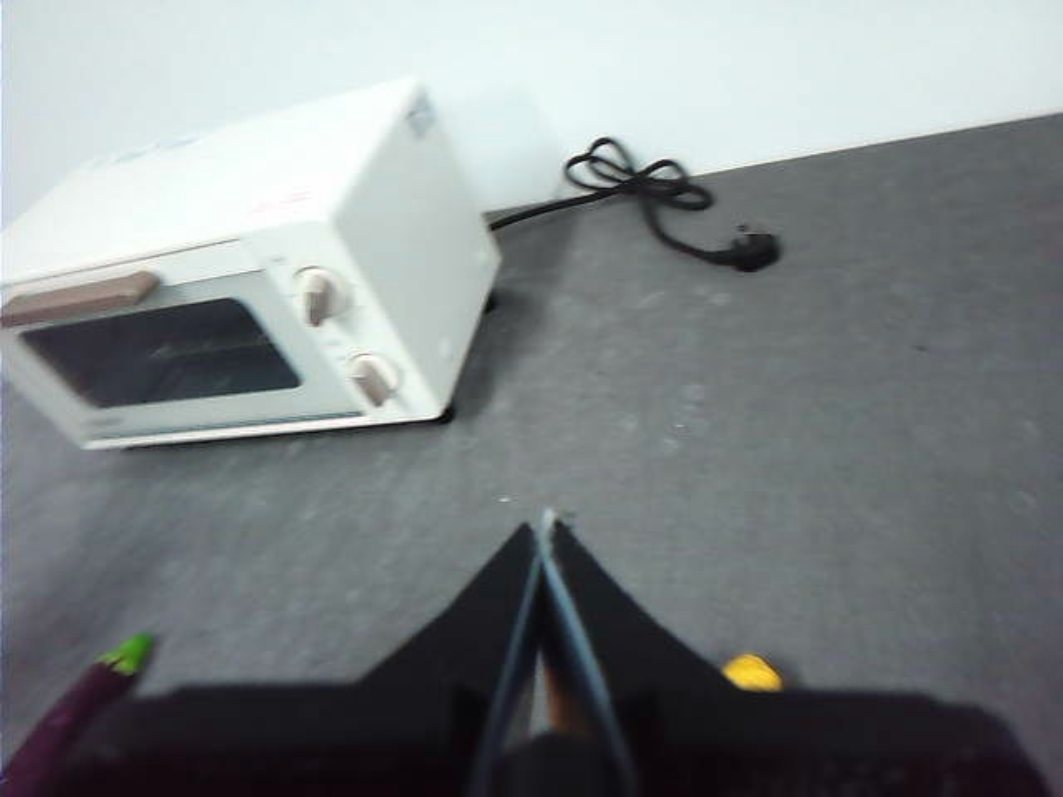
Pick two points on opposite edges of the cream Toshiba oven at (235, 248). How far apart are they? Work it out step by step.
True size ≈ 25.3 cm
Endpoints: (206, 134), (281, 430)
Size in the image = √((281 - 206)² + (430 - 134)²) = 305 px
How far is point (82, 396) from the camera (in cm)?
63.2
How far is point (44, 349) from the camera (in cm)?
59.7
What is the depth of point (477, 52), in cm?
70.9
